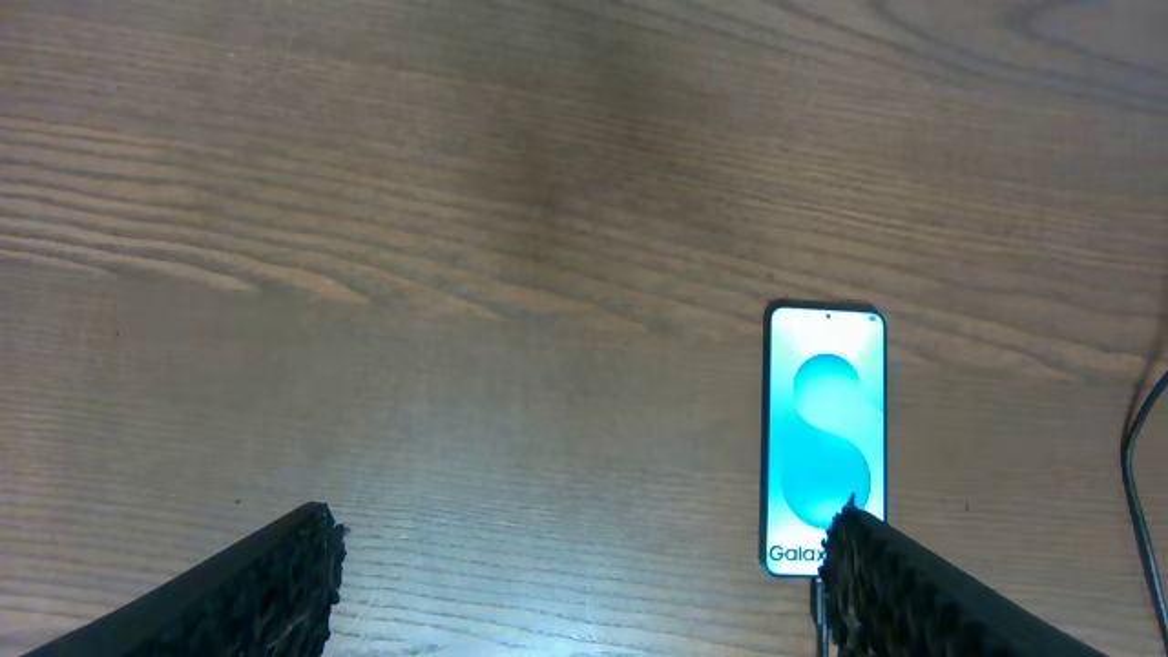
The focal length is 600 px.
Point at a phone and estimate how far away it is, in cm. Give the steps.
Pixel: (825, 353)
Edges: (823, 303), (823, 563)
Apparent span = 563 - 303 = 260 px
Physical span ~ 15.1 cm
Depth = focal length * physical span / apparent span = 600 * 15.1 / 260 = 34.8 cm
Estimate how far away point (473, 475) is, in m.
0.33
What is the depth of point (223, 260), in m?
0.32
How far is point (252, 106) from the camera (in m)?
0.33
